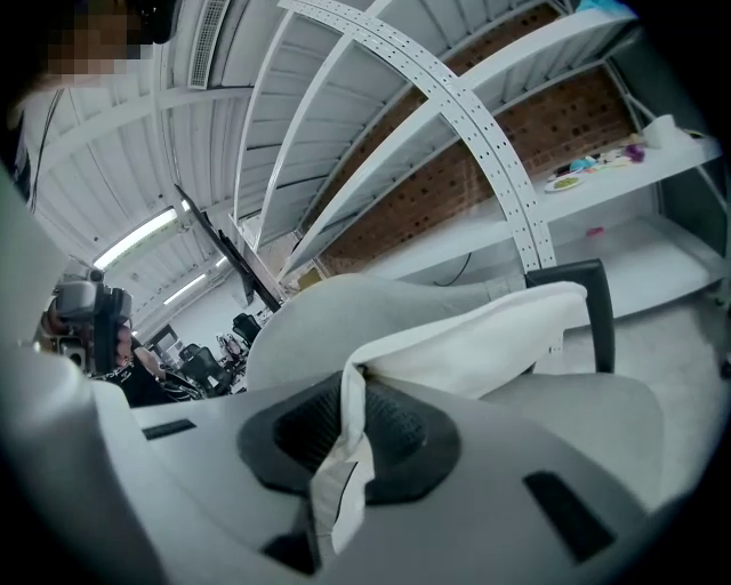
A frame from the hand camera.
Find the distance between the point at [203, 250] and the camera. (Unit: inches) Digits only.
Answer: 121.9
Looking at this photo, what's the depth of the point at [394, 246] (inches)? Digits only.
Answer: 58.1
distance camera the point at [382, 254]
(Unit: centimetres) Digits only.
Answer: 157.1
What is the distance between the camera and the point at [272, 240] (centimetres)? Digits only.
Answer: 181.6
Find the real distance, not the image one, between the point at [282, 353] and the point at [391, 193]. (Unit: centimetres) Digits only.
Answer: 132.2
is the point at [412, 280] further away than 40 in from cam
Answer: Yes.
